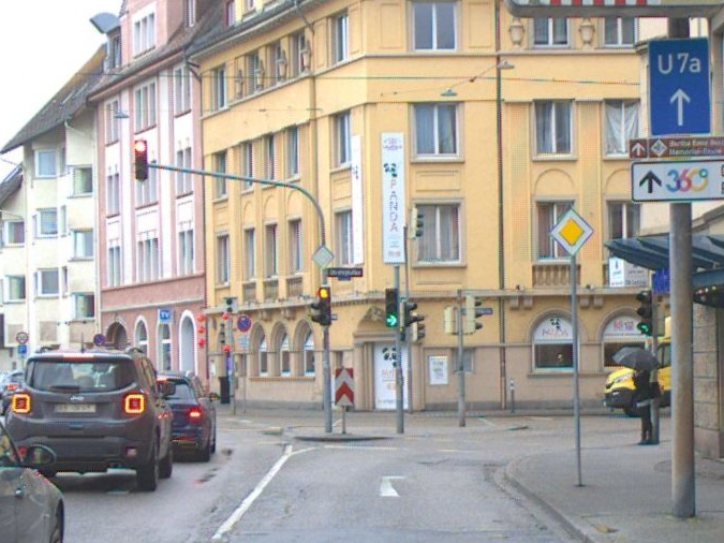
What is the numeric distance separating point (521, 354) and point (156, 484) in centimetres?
3677

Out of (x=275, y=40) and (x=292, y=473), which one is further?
(x=275, y=40)

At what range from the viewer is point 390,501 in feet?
64.8

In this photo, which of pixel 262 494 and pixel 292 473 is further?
pixel 292 473

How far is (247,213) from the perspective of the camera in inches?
2652

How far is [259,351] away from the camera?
222ft

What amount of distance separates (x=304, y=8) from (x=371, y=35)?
4928mm

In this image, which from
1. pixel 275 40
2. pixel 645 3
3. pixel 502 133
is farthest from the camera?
pixel 275 40

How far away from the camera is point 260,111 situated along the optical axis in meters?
66.0

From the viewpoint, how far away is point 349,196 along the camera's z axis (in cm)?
5920

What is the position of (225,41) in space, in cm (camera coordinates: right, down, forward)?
(-522, -847, 6836)

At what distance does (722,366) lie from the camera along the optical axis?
26419 millimetres

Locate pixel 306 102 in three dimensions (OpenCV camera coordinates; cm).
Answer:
(-193, -567, 6176)

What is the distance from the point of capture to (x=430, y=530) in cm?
1668

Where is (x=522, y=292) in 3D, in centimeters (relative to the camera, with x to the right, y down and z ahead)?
(530, 65, 5689)

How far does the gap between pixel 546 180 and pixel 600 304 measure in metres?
4.29

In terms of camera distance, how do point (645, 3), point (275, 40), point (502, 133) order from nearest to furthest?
point (645, 3) → point (502, 133) → point (275, 40)

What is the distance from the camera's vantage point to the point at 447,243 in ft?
190

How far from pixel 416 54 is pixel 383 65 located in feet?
3.94

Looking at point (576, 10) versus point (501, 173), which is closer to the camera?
point (576, 10)

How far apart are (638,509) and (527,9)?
16.6 feet

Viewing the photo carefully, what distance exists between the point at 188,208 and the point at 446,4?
1835cm

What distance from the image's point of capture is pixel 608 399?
4977 centimetres
